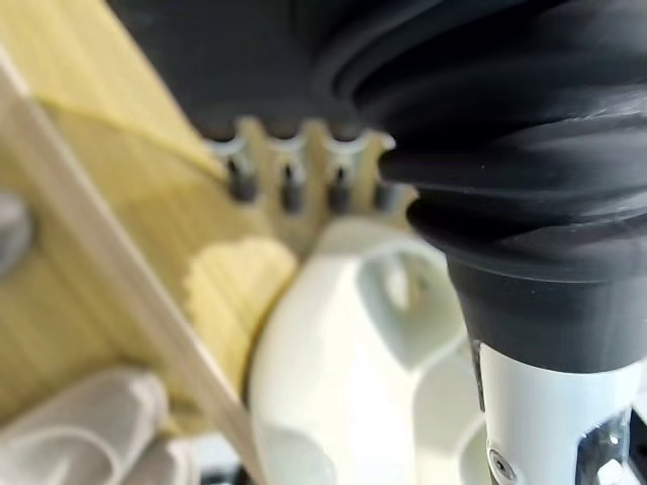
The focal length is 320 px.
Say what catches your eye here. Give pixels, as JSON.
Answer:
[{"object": "cream slipper", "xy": [345, 355]}]

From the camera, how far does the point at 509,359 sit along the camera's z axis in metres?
0.095

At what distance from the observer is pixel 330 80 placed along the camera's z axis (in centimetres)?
7.4

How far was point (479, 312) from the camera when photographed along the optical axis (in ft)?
0.302

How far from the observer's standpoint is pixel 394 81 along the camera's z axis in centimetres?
6.5

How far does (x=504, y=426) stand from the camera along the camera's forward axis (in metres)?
0.108

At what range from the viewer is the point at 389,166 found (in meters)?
0.078

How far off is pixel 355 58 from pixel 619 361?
102 millimetres

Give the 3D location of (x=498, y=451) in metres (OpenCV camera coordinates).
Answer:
(0.062, 0.070, 0.117)

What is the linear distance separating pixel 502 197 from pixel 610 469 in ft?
0.323

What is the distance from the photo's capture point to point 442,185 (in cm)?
6.9

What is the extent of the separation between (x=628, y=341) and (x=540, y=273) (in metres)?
0.039

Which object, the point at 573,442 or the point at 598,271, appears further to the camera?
the point at 573,442

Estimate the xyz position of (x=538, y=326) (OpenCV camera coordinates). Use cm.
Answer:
(5.4, 1.7, 8.2)

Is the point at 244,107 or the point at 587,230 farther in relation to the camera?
the point at 244,107

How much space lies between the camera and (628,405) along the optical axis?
0.092 m

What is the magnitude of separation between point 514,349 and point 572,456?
43 mm
